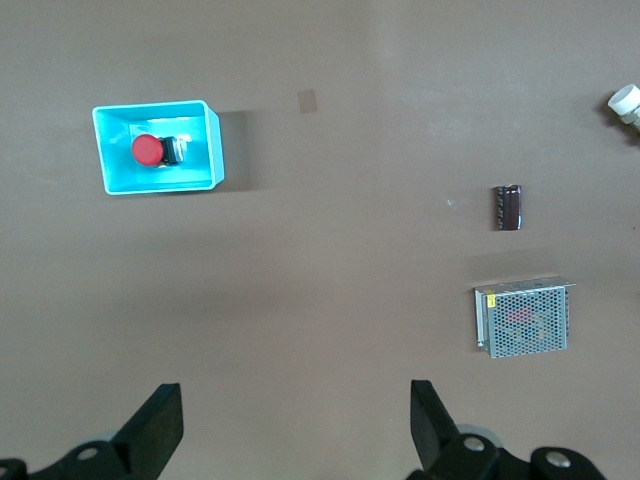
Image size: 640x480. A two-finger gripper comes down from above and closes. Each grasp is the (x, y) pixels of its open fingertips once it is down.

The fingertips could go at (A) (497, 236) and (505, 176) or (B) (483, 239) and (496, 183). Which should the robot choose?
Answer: A

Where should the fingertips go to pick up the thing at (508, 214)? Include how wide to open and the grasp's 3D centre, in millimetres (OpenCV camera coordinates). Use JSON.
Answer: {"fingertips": [[490, 207], [523, 206]], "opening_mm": 46, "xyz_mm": [260, -53, 545]}

